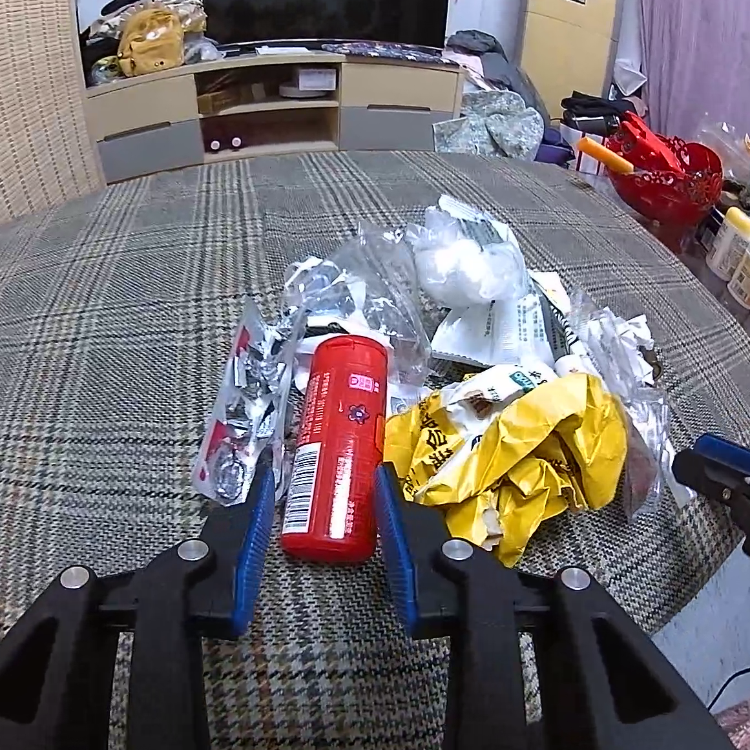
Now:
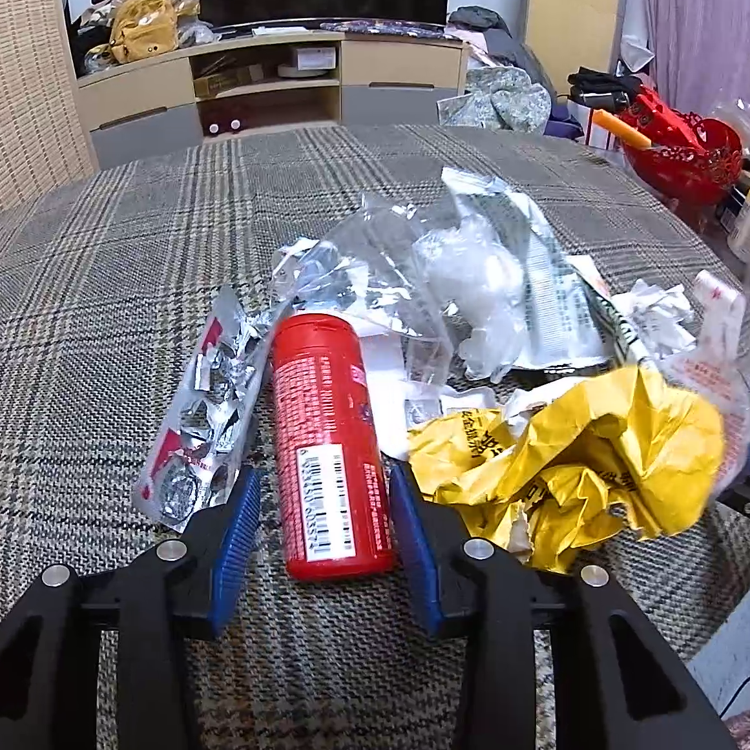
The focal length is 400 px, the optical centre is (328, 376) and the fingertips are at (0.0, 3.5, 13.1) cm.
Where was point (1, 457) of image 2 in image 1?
[31, 438]
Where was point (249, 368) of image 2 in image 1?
[280, 365]
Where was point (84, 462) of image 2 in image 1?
[115, 441]
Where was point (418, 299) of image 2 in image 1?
[405, 309]
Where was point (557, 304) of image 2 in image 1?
[517, 317]
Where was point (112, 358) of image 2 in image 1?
[138, 353]
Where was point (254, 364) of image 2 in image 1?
[284, 361]
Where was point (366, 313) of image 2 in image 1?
[364, 321]
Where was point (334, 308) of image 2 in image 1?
[337, 316]
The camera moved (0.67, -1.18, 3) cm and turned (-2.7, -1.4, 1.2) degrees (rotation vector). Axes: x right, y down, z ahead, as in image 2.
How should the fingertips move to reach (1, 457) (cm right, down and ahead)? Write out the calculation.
Same point in image 1: (31, 438)
Lens distortion: too large to triangulate
Estimated depth: about 14.7 cm
Right of the camera: about -16.4 cm
Down from the camera: about 4.1 cm
From the fingertips = (right, down, depth) - fingertips = (-16.4, 4.1, 14.7) - (0.0, 3.5, 13.1) = (-16.4, 0.6, 1.6) cm
Between the fingers? no
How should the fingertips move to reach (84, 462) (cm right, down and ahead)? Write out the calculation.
Same point in image 1: (115, 441)
Lens distortion: too large to triangulate
Estimated depth: about 14.7 cm
Right of the camera: about -10.5 cm
Down from the camera: about 3.7 cm
From the fingertips = (right, down, depth) - fingertips = (-10.5, 3.7, 14.7) - (0.0, 3.5, 13.1) = (-10.5, 0.2, 1.6) cm
Between the fingers? no
